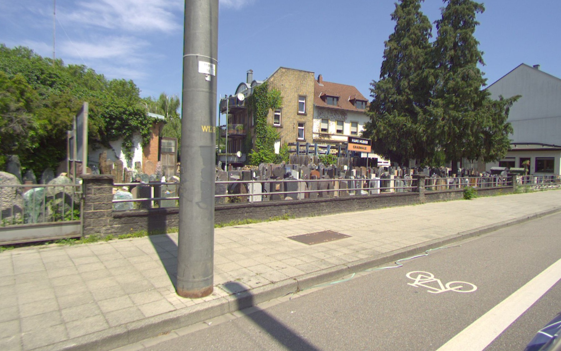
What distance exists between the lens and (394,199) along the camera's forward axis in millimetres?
11111

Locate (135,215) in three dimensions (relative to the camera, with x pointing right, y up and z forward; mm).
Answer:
(-2525, -669, 5825)

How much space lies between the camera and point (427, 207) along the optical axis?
11030 millimetres

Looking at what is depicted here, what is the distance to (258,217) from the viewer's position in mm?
7526

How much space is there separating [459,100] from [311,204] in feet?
63.6

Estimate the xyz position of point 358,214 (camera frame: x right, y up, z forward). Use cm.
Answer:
(216, -102, 919)

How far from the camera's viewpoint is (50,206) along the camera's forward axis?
203 inches

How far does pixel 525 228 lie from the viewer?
8718 mm

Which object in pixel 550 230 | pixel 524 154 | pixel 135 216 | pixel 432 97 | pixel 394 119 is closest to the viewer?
pixel 135 216

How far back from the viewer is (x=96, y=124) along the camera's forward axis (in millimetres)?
13818

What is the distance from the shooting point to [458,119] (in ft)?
76.9

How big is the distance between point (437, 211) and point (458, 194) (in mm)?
4598

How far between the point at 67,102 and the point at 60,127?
4.55 feet

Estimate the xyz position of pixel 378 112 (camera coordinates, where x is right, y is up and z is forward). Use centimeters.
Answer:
(845, 525, 2849)

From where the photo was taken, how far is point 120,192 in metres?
7.36

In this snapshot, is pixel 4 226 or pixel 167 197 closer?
pixel 4 226

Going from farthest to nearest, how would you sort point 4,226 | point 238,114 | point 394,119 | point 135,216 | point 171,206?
point 238,114 > point 394,119 > point 171,206 > point 135,216 > point 4,226

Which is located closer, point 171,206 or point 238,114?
point 171,206

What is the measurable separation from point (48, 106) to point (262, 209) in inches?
419

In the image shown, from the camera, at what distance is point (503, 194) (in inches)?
684

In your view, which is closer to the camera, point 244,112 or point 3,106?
point 3,106

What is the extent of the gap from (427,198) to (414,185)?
2.76 feet

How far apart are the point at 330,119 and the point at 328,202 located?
3343 cm
